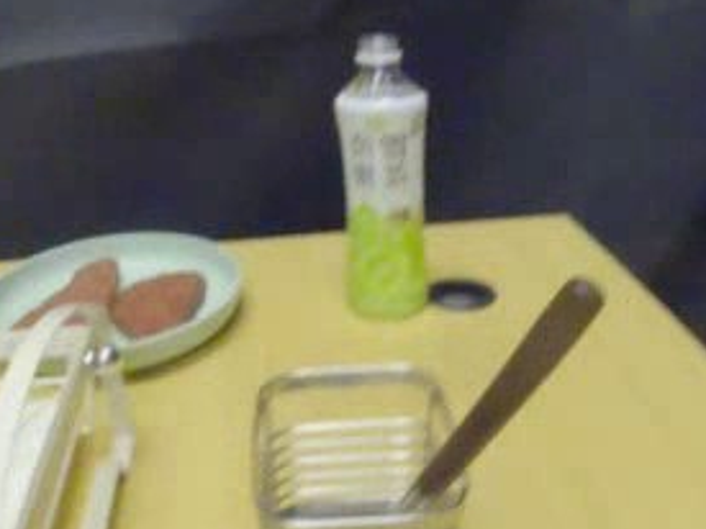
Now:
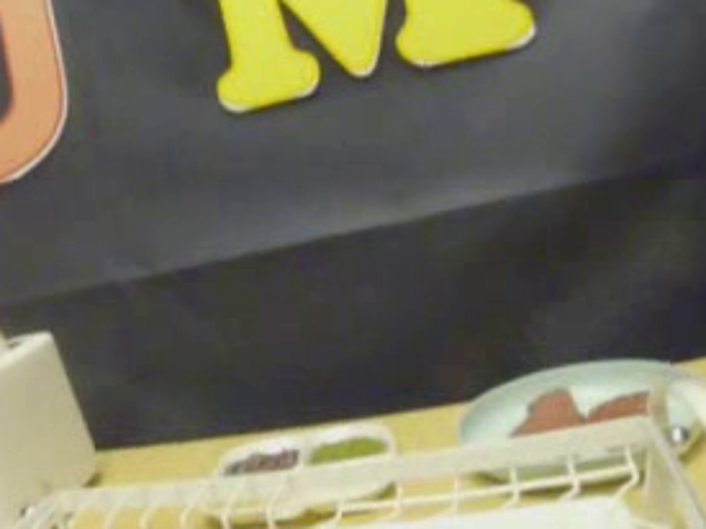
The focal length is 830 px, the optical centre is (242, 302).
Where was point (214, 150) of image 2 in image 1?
out of view
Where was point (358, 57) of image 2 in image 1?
out of view
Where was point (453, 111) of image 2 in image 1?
out of view
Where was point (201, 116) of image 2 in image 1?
out of view
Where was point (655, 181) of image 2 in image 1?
[263, 48]
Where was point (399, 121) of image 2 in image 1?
out of view
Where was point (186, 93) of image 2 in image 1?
out of view
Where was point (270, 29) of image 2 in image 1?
out of view
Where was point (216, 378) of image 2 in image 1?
out of view
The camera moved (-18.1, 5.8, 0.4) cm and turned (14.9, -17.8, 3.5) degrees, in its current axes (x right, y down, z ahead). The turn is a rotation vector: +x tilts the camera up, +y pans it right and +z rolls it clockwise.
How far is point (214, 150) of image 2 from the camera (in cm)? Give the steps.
Match in image 1: out of view, so can't triangulate
Estimated depth ≈ 91.2 cm
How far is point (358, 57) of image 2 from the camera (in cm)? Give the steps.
Match in image 1: out of view, so can't triangulate
Estimated depth ≈ 86.1 cm
